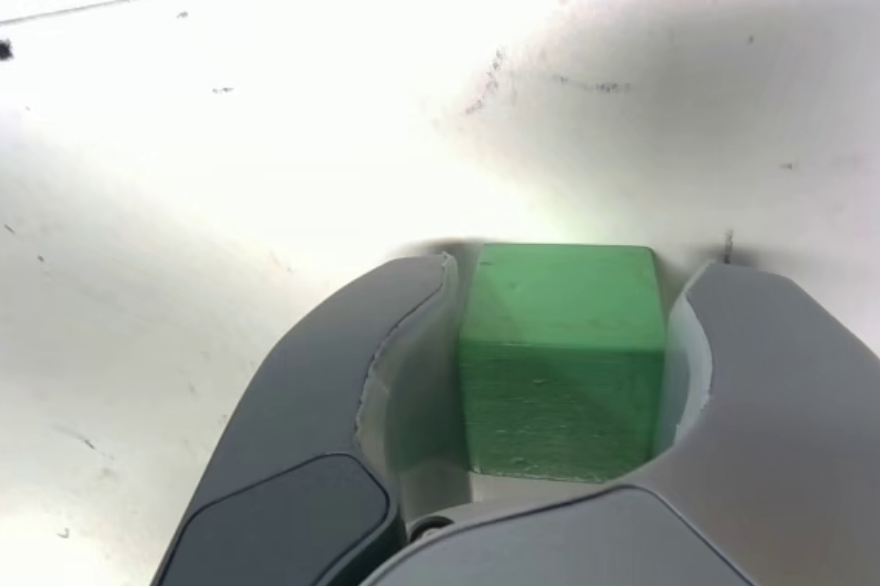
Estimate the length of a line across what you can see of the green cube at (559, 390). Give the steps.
Physical size ≈ 5.2 cm
Endpoints: (555, 478), (566, 246)
Size in the image = √((566 - 555)² + (478 - 246)²) = 232 px
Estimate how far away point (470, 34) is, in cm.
12.1
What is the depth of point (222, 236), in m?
0.160
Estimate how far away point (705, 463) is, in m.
0.064
